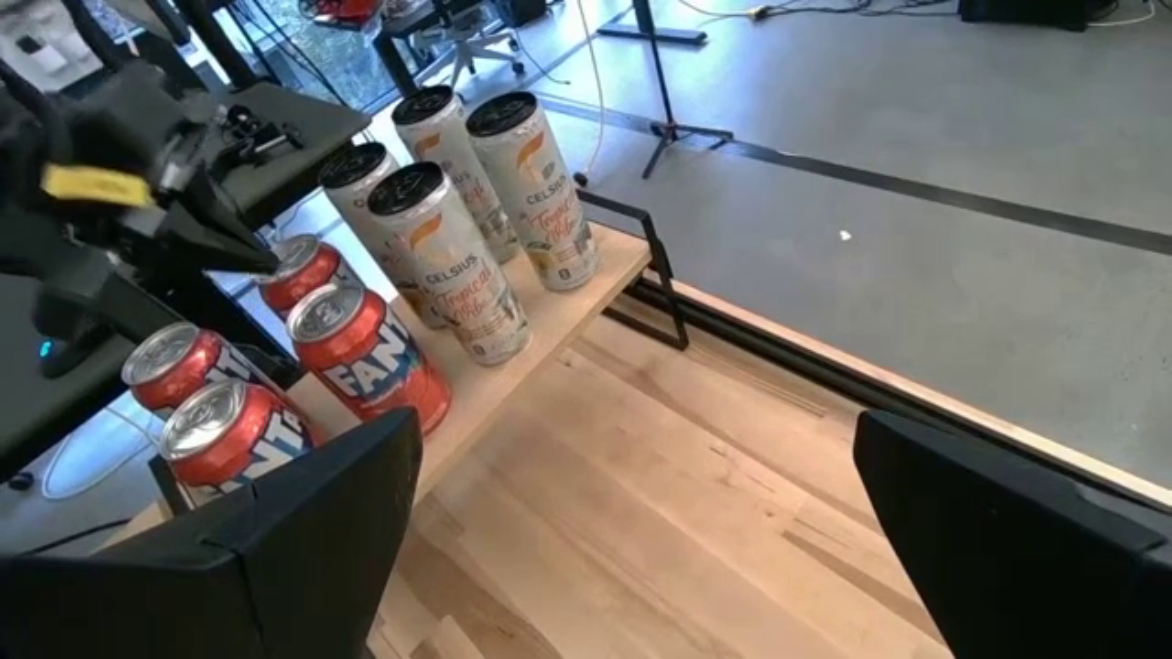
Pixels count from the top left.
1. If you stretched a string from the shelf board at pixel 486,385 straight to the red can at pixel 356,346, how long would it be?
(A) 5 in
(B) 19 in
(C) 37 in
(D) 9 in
(A)
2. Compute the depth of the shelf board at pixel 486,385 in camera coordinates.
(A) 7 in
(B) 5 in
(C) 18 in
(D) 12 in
(C)
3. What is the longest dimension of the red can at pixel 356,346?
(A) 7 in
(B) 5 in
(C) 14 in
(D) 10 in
(B)
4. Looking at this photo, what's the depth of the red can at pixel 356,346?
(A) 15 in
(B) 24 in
(A)
